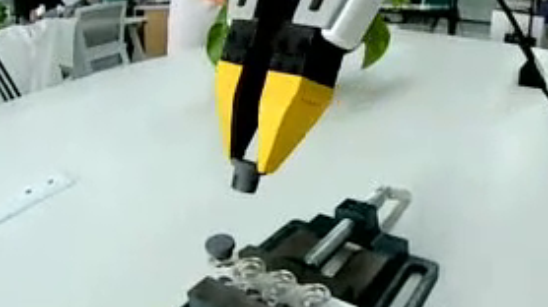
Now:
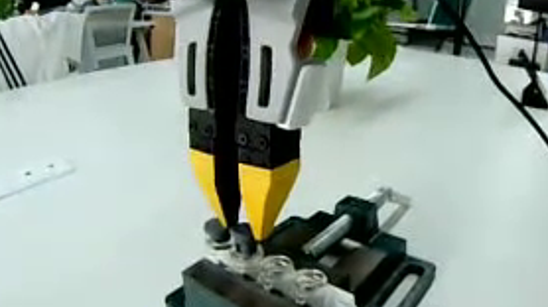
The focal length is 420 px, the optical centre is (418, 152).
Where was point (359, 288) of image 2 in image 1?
[363, 294]
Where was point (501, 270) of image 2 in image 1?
[504, 265]
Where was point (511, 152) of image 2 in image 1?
[512, 138]
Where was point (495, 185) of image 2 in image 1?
[496, 174]
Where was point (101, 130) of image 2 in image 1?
[98, 139]
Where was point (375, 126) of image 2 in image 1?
[372, 117]
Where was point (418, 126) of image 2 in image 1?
[416, 114]
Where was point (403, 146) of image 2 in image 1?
[401, 137]
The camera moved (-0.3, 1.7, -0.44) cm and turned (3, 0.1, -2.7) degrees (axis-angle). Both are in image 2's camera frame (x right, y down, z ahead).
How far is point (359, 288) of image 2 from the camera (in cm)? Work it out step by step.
In image 1: (363, 294)
Lens distortion: too large to triangulate
Depth ≈ 25.3 cm
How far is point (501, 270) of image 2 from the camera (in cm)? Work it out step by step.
In image 1: (504, 265)
Lens distortion: too large to triangulate
Depth ≈ 33.5 cm
